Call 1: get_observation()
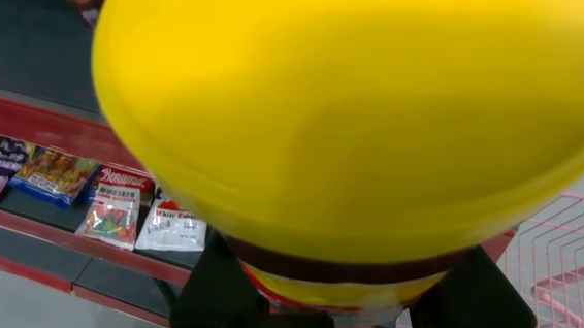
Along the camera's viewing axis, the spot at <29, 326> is 1.033m out.
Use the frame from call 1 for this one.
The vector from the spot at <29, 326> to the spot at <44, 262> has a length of 0.190m.
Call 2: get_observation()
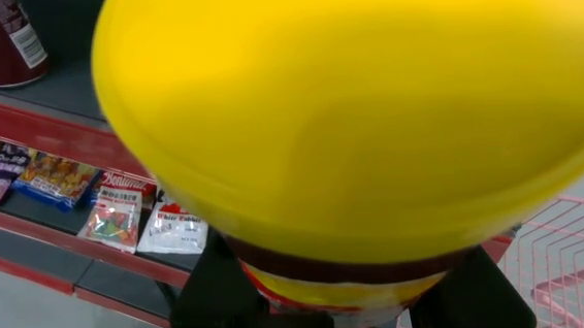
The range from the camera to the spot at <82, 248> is 0.695m.
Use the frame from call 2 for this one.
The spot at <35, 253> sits 1.075m from the camera.
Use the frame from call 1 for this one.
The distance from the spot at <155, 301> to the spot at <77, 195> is 0.427m.
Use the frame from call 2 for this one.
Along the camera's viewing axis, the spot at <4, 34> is 0.302m out.
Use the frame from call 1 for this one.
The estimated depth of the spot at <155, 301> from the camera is 0.975m.
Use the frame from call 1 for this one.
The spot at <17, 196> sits 0.729m from the camera.
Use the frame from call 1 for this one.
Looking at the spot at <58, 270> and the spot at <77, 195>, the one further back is the spot at <58, 270>.
